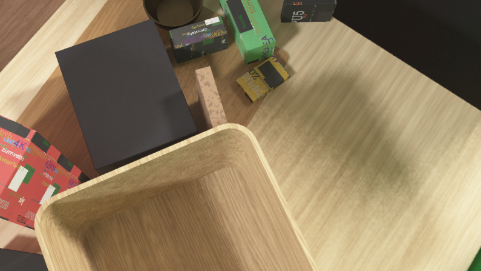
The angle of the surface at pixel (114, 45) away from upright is 90 degrees.
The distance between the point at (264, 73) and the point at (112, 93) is 209 mm.
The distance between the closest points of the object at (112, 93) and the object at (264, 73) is 78 mm.
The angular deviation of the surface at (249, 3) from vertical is 90 degrees.
